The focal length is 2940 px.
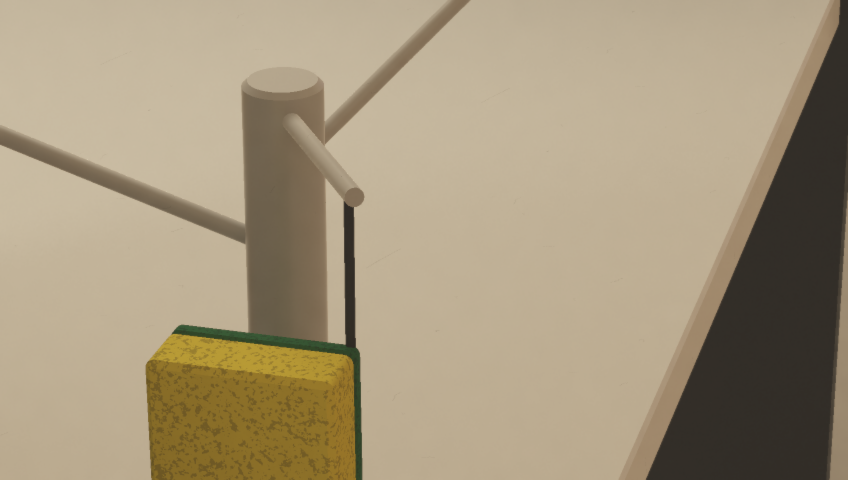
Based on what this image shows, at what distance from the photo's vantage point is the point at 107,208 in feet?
4.98

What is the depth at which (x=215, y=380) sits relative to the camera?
89.8cm

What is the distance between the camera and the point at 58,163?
1.01 m

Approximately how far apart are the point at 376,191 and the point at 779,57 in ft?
1.00

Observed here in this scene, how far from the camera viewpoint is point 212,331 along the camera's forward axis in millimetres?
922

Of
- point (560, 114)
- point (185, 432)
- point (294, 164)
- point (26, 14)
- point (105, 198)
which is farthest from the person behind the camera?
point (26, 14)

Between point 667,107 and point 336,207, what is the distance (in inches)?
8.99

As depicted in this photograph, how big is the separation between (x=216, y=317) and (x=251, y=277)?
1.325 ft

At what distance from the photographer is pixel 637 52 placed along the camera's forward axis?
1.73 metres

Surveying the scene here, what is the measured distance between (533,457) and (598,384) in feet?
0.25

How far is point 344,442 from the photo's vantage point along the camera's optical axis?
0.91 meters

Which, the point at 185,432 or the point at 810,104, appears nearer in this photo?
the point at 185,432

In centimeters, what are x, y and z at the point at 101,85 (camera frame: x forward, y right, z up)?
(167.8, -18.4, 8.8)

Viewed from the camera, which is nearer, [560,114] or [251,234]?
[251,234]

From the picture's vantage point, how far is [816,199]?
1.90 meters

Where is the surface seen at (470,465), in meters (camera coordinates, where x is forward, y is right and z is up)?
(1.267, 0.020, -0.097)

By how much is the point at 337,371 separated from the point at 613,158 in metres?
0.70

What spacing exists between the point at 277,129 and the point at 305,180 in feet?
0.07

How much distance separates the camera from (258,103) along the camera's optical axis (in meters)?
0.97

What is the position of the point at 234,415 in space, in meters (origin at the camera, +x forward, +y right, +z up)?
(0.901, -0.058, -0.054)

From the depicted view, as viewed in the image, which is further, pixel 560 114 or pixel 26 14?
pixel 26 14

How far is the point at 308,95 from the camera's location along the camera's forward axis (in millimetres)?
969

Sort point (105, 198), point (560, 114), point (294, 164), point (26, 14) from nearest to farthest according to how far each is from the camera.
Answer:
point (294, 164) → point (105, 198) → point (560, 114) → point (26, 14)
